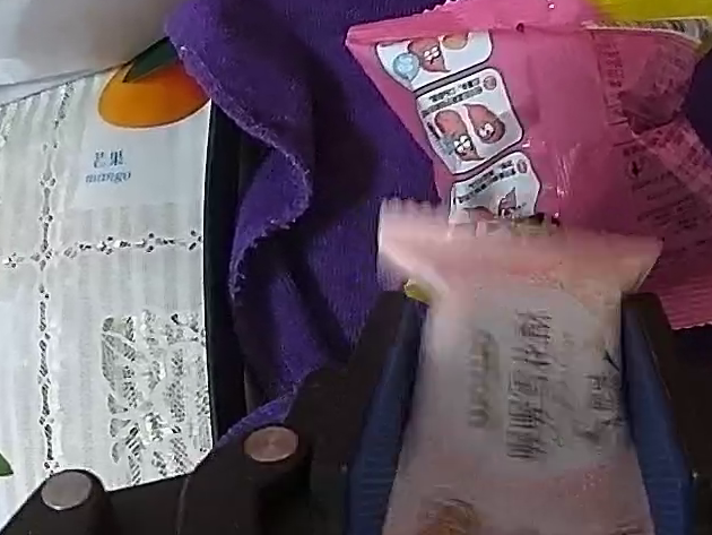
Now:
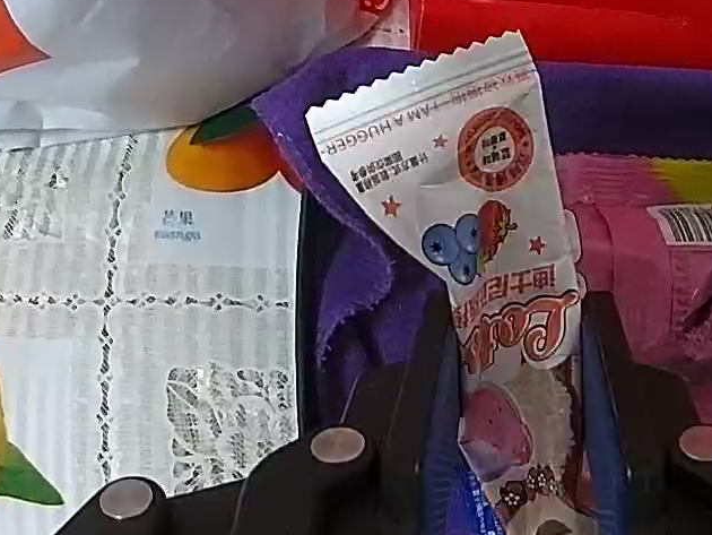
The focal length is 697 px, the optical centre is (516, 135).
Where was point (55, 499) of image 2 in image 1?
[5, 469]
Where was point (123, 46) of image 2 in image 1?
out of view
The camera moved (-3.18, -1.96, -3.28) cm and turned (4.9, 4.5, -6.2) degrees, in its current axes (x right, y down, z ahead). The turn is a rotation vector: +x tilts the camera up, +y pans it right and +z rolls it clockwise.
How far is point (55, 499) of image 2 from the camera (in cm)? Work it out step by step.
Same point in image 1: (5, 469)
Lens distortion: too large to triangulate
Depth: about 16.3 cm
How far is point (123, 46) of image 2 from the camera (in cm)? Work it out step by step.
Same point in image 1: out of view, so can't triangulate
Depth: about 17.5 cm
